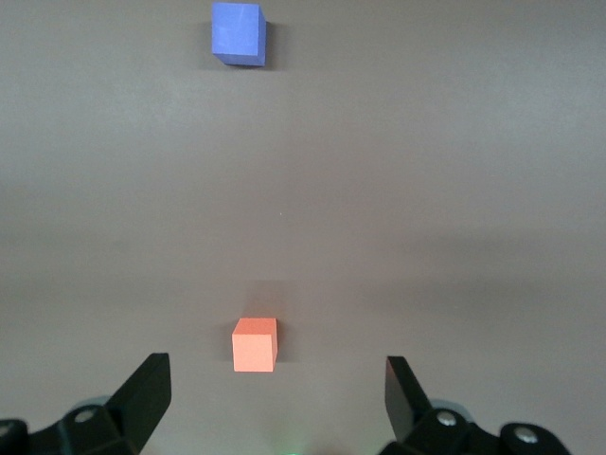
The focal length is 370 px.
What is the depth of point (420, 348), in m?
0.611
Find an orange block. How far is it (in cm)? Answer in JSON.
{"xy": [254, 346], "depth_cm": 55.8}
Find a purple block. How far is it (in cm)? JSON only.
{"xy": [238, 32], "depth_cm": 46.2}
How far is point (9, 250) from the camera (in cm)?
59.5
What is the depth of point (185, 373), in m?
0.636
